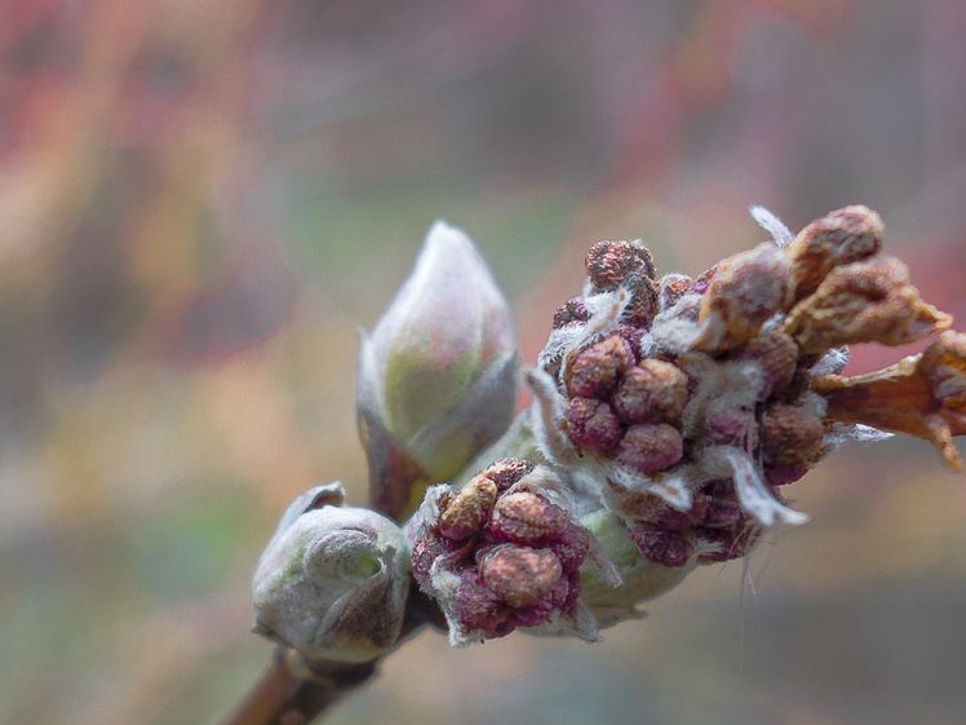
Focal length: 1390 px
In this image, the depth of the dried brown flower at (925, 393) is roughly 2in.
The actual distance between the dried brown flower at (925, 393) and the unopened bud at (435, 372) is close to 1in.
The estimated depth of the flower bud cluster at (721, 381) from the camera is 2in.
Along the camera's viewing axis, the spot at pixel (323, 547) is 2in out.
Relative to the camera, the unopened bud at (435, 372) sits at a depth of 3in.
